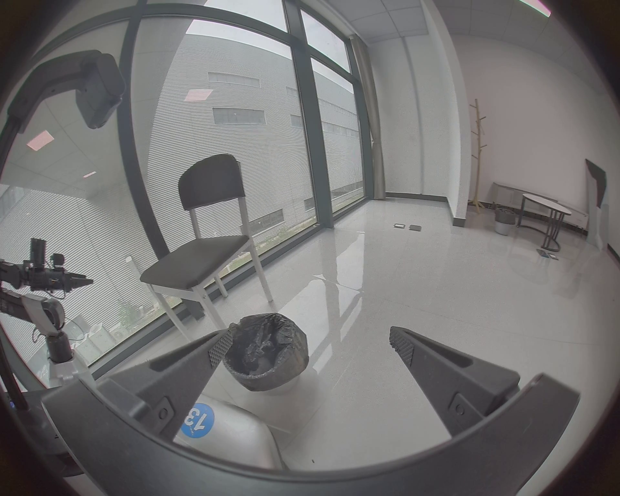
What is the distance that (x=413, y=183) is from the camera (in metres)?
2.503

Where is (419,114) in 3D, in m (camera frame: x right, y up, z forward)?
(1.741, 2.115, 1.905)

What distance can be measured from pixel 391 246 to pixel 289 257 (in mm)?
858

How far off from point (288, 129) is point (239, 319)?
5.147 feet

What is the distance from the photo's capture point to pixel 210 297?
3.193 ft

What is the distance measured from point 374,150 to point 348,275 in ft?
7.813

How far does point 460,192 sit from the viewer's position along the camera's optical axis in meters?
1.320

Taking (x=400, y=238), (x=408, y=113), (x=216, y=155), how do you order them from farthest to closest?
(x=408, y=113) → (x=400, y=238) → (x=216, y=155)

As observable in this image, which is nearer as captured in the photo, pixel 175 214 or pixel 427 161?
pixel 175 214

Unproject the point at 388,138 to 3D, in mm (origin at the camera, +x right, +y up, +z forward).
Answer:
(1335, 1843, 2345)

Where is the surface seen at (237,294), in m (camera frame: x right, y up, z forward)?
(-0.478, -0.307, 1.031)

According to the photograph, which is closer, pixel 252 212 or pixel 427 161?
pixel 252 212

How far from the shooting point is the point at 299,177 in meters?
1.546

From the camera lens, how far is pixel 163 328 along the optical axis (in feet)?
2.398

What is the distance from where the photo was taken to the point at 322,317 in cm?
79.4

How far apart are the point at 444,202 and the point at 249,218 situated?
2.924 m

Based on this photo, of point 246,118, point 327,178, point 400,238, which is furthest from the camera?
point 327,178

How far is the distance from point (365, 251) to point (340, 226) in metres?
0.612

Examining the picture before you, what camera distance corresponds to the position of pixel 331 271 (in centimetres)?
113.0

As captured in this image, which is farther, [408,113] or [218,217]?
[408,113]

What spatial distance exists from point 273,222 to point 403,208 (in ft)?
6.180

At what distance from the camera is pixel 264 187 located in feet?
4.181

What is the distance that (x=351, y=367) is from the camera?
0.544 m
